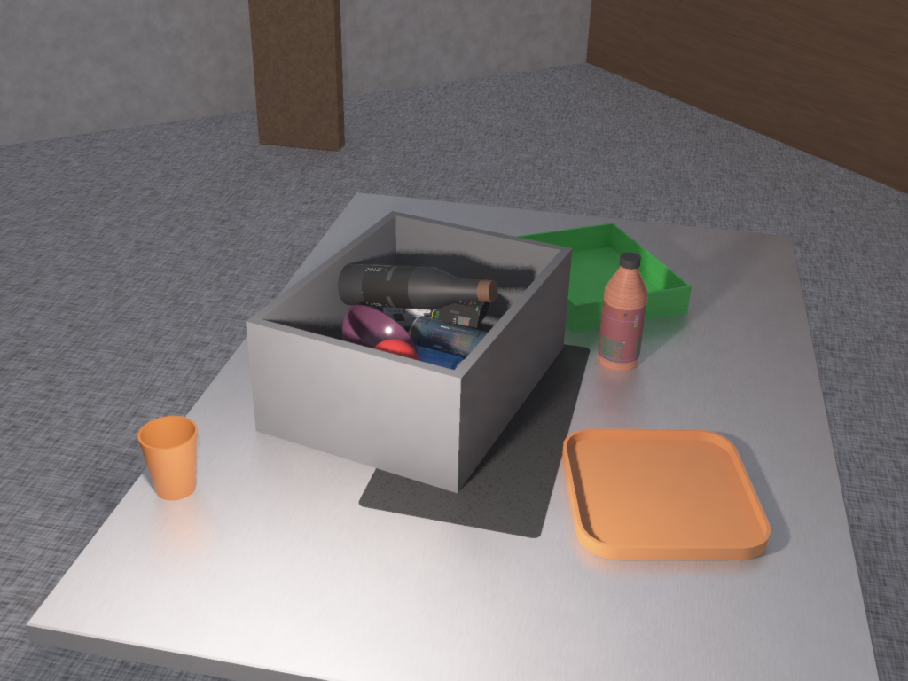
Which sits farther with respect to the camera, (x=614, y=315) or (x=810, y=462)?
(x=614, y=315)

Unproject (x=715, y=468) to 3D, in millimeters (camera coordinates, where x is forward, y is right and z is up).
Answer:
(1322, 340, -167)

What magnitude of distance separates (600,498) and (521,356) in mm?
234

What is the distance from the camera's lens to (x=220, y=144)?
4.295 metres

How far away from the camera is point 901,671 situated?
1.904 metres

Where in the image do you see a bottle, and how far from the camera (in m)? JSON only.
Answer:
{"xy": [409, 287], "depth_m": 1.400}

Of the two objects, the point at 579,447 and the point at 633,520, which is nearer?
the point at 633,520

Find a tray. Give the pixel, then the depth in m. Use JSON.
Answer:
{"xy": [662, 496], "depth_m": 1.271}

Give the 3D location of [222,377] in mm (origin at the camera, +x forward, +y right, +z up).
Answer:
(1491, -340, -54)

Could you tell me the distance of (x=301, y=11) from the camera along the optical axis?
3983mm

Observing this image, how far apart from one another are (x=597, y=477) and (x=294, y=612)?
16.82 inches

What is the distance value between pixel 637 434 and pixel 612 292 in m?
0.226

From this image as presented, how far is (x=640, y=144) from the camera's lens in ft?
14.492

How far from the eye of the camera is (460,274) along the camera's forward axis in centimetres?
158.9

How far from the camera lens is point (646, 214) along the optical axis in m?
3.752

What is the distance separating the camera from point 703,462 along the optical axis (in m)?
1.333

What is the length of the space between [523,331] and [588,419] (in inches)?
6.37

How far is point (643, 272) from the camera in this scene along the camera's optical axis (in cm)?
180.2
